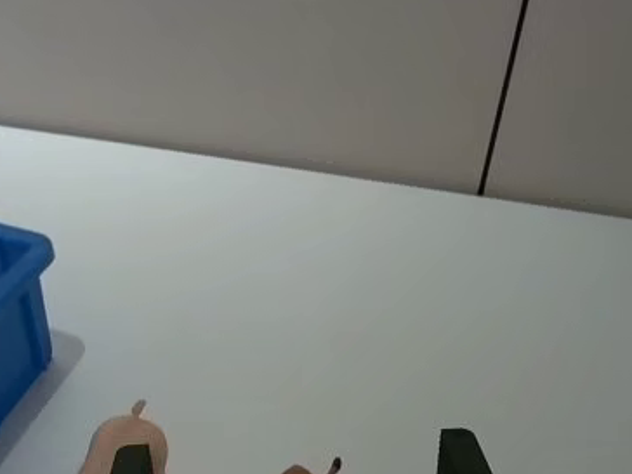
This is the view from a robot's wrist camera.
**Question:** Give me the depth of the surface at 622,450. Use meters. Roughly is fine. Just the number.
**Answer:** 0.34

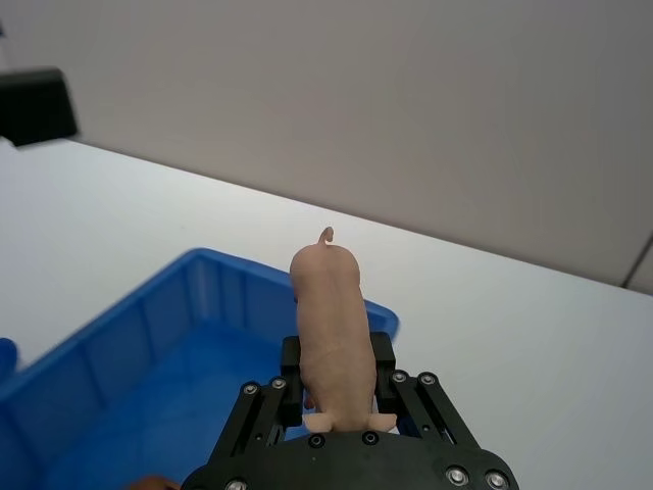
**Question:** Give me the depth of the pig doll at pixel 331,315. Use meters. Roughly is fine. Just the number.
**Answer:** 0.15

